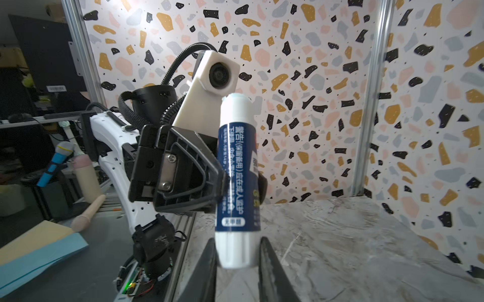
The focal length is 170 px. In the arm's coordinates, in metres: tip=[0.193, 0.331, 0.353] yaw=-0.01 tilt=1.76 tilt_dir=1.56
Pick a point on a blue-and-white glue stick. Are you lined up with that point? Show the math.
Blue-and-white glue stick: at (237, 223)
Spot straight below the gripper: (236, 246)
Gap right in the picture ≈ 0.002 m
Gap up in the picture ≈ -0.006 m, ignoring height (the point only appears above the landing spot because of the viewpoint)
Picture right, in the arm's axes = (cos(yaw), sin(yaw)) = (cos(-0.01), sin(-0.01)) = (1.000, -0.010)
Picture up, in the arm's axes = (-sin(yaw), cos(yaw)) = (0.010, 1.000)
Move = gap right × picture right + gap up × picture up = 0.002 × (1.000, -0.010) + (-0.006) × (0.010, 1.000) = (0.002, -0.006) m
Goal = tip + move = (0.193, 0.331) + (0.002, -0.006) = (0.195, 0.325) m
Length of the move = √(0.002² + (-0.006)²) = 0.006 m
Lined up (within 0.02 m)? 0.006 < 0.02, so yes
